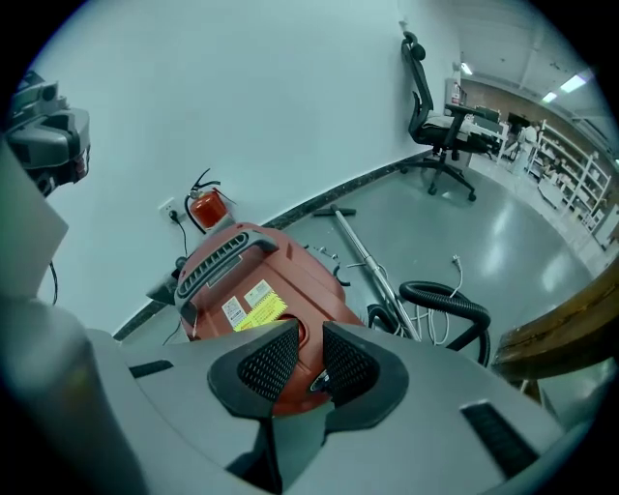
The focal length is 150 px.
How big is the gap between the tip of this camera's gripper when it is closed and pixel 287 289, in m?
0.053

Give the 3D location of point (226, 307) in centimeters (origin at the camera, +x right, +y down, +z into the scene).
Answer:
(-9.7, 6.8, 14.8)

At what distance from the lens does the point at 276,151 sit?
23.50 inches

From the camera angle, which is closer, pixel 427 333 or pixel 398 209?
pixel 427 333

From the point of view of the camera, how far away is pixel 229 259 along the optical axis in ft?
0.467

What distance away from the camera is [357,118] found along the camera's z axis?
0.677 metres

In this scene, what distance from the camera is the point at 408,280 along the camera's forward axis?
1.793 ft

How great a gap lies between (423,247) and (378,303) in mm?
384

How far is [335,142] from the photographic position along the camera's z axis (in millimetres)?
718

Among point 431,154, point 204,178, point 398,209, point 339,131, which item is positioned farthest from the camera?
point 431,154

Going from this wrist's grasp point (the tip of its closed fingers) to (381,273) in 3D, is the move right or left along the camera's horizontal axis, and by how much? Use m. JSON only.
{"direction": "right", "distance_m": 0.276}

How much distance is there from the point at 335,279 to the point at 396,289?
0.483m

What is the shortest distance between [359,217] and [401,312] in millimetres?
576

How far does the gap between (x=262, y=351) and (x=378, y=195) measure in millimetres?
1111

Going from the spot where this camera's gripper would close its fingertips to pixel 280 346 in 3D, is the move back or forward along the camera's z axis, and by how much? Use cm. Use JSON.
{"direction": "back", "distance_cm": 1.8}

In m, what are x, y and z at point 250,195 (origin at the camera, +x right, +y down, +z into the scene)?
(-0.297, -0.258, 0.661)

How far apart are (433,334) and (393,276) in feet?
0.922

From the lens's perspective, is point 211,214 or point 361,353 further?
point 211,214

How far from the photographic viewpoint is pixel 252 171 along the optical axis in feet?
1.962

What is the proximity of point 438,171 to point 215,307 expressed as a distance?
59.78 inches

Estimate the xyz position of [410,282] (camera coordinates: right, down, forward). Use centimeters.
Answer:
(34.5, 11.9, 44.4)

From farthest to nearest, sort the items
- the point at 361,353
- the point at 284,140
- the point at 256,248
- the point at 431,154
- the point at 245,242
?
the point at 431,154 > the point at 284,140 > the point at 256,248 > the point at 245,242 > the point at 361,353

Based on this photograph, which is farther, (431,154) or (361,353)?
(431,154)

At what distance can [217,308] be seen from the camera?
0.148m

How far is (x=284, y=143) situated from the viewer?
59.3cm

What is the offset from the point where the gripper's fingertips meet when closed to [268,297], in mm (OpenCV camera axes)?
(-39, 0, 45)

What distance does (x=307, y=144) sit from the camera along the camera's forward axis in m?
0.650
